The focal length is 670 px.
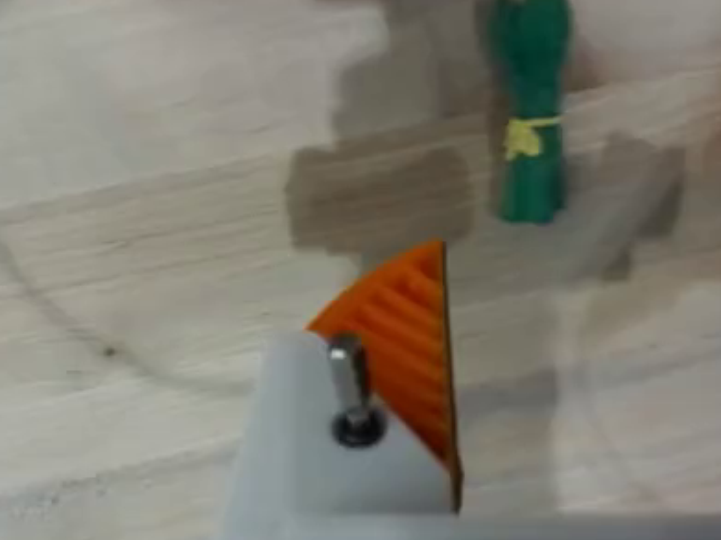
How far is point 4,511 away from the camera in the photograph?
334 mm

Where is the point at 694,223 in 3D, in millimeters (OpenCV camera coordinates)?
(163, -23, 312)

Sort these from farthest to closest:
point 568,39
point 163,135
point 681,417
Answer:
point 681,417, point 163,135, point 568,39

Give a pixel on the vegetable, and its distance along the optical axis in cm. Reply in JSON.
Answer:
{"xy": [526, 104], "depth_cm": 28.1}

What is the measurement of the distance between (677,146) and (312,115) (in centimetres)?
17.1

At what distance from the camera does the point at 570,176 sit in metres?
0.307

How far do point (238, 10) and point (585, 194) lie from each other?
0.174 m

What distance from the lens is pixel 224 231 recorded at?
12.26 inches

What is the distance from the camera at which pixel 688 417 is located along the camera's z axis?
0.332 metres

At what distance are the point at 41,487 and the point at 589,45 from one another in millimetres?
326

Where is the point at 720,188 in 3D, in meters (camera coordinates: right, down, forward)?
(0.175, -0.040, 0.309)

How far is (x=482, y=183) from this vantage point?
1.012ft

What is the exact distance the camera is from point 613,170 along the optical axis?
307mm

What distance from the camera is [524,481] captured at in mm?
338

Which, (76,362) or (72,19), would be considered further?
(76,362)

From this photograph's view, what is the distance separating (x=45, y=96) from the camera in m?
0.301

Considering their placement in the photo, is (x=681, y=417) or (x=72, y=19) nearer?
(x=72, y=19)

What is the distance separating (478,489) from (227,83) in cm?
22.9
